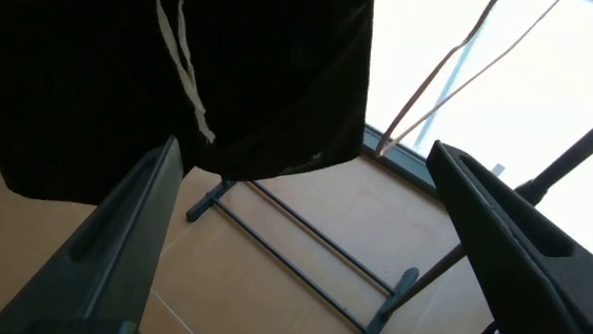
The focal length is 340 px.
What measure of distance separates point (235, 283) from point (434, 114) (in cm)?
99.7

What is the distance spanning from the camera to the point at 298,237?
123.6 cm

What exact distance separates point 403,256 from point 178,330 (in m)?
0.80

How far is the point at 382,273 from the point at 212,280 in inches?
23.00

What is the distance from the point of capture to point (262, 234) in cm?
124.0

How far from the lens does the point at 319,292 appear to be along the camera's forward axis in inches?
44.14

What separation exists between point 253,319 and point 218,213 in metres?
0.41

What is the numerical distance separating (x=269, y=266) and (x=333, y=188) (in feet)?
1.27

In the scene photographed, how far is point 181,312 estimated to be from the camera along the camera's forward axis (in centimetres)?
109.6

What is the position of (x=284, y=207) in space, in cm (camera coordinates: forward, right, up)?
(128.6, -4.5, -15.1)

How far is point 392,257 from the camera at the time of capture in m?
1.20

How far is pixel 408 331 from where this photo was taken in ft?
3.54

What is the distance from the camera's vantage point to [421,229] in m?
1.26

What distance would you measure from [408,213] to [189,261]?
2.685 ft

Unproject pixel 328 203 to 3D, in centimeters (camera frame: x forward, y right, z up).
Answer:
(130.4, 11.9, -14.1)

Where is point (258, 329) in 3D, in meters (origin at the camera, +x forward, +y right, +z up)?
(1.072, -0.121, -0.517)

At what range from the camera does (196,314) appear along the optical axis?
1.09 metres

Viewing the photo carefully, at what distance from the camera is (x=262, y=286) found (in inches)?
45.00
